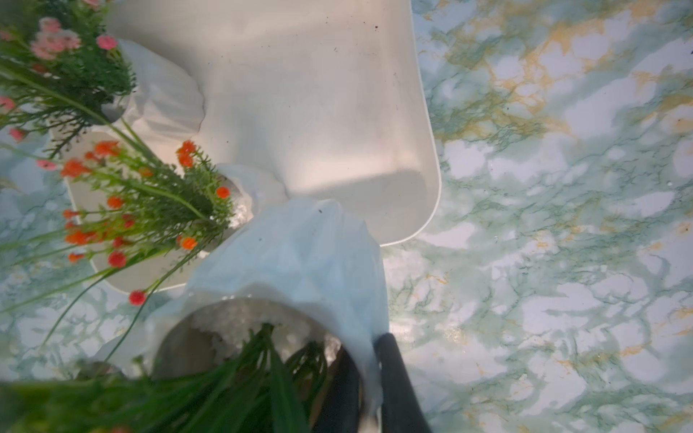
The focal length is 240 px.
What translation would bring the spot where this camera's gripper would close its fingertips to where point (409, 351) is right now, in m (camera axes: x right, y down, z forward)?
(0.063, 0.117, 0.216)

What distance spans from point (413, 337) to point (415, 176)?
18.9 centimetres

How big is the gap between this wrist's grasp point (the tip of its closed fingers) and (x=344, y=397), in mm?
29

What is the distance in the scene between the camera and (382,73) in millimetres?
279

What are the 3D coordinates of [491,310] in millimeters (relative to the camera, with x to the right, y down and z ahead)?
(161, 112, 298)

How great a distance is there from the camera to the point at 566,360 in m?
0.30

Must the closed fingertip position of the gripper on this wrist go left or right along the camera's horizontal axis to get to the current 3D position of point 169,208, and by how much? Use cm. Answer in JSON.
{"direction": "left", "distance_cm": 13.8}

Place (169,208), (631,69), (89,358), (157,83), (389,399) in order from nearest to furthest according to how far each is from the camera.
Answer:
1. (389,399)
2. (169,208)
3. (157,83)
4. (631,69)
5. (89,358)

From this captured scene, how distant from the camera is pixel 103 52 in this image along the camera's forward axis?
0.19 metres

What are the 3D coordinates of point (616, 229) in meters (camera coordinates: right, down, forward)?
(0.295, 0.019, 0.278)

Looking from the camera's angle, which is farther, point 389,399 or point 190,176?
point 190,176

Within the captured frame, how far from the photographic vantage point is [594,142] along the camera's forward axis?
0.892 ft

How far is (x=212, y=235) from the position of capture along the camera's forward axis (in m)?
0.20

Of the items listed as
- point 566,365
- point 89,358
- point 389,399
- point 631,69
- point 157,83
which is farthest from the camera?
point 89,358

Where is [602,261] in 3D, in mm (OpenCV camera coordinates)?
(284, 55, 283)

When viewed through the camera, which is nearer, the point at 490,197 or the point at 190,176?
the point at 190,176

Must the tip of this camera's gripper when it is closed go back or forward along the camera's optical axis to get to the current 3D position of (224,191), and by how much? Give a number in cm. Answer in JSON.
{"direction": "forward", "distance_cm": 7.7}

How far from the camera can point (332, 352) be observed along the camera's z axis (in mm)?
106

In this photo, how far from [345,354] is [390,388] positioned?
0.02 metres

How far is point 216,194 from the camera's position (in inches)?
7.14

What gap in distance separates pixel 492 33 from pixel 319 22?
0.633ft

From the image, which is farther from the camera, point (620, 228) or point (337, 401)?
point (620, 228)

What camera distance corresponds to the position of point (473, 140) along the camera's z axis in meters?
0.28

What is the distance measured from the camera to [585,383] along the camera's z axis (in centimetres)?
29.7

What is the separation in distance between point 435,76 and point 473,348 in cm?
31.1

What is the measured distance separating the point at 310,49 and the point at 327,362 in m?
0.30

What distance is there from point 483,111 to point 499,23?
89 millimetres
